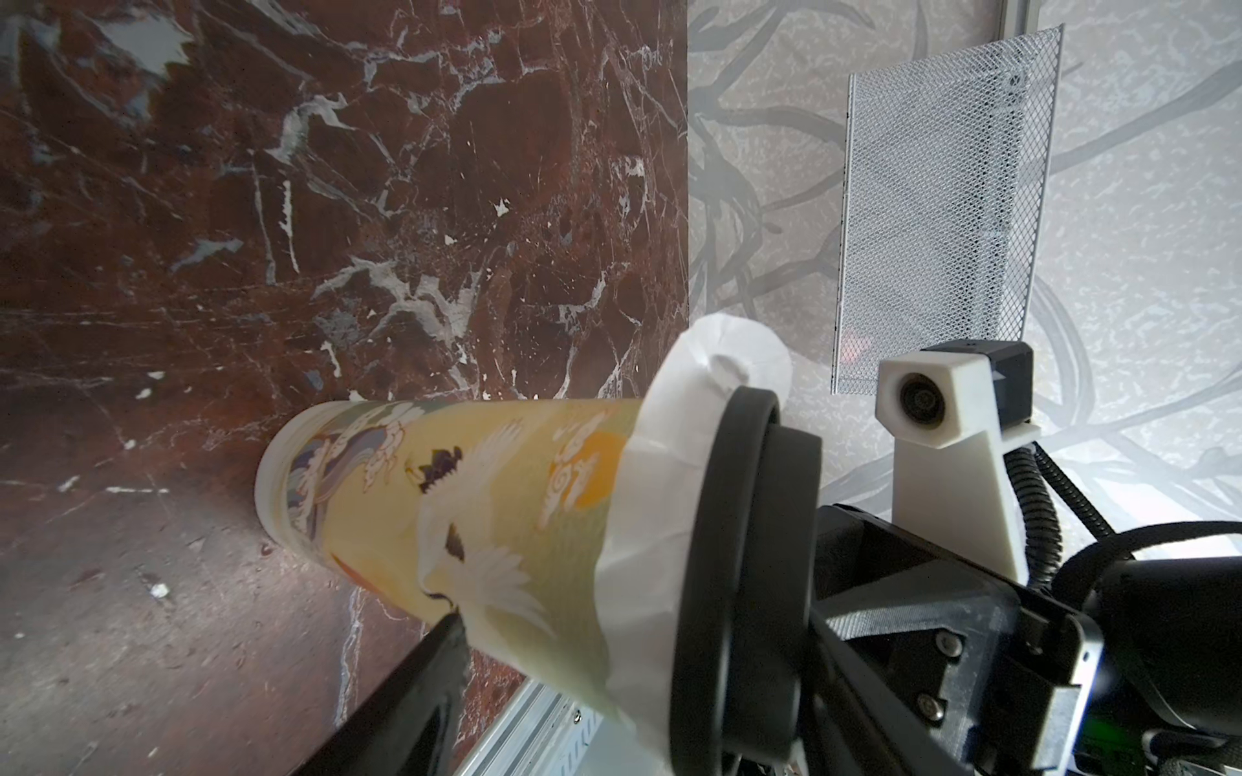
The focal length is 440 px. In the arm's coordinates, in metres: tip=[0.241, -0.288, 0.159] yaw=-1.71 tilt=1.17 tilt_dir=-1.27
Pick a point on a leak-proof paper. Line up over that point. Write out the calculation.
Leak-proof paper: at (645, 537)
Spot straight below the gripper: (333, 550)
Offset right in the picture ≈ -0.011 m (measured in the arm's xy plane; from this camera angle, the point appears right of the landing spot)
Offset up in the picture ≈ 0.026 m
Picture right, in the arm's axes = (cos(yaw), sin(yaw)) = (cos(-1.71), sin(-1.71)) = (-0.139, -0.990)
Picture up, in the arm's axes = (-sin(yaw), cos(yaw)) = (0.990, -0.139)
Move = offset right × picture right + offset up × picture up = -0.011 × (-0.139, -0.990) + 0.026 × (0.990, -0.139) = (0.027, 0.007) m
Target = tip + move = (0.241, -0.288) + (0.027, 0.007) = (0.268, -0.281) m
Distance to move = √(0.027² + 0.007²) = 0.028 m
Lined up to begin with (within 0.02 m)? 0.028 ≥ 0.02, so no
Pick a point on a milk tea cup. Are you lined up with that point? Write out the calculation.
Milk tea cup: at (510, 511)
Spot straight below the gripper: (333, 550)
Offset right in the picture ≈ -0.006 m (measured in the arm's xy plane; from this camera angle, the point appears right of the landing spot)
Offset up in the picture ≈ 0.024 m
Picture right, in the arm's axes = (cos(yaw), sin(yaw)) = (cos(-1.71), sin(-1.71)) = (-0.139, -0.990)
Picture up, in the arm's axes = (-sin(yaw), cos(yaw)) = (0.990, -0.139)
Move = offset right × picture right + offset up × picture up = -0.006 × (-0.139, -0.990) + 0.024 × (0.990, -0.139) = (0.025, 0.003) m
Target = tip + move = (0.241, -0.288) + (0.025, 0.003) = (0.266, -0.285) m
Distance to move = √(0.025² + 0.003²) = 0.025 m
Lined up (within 0.02 m)? 0.025 ≥ 0.02, so no
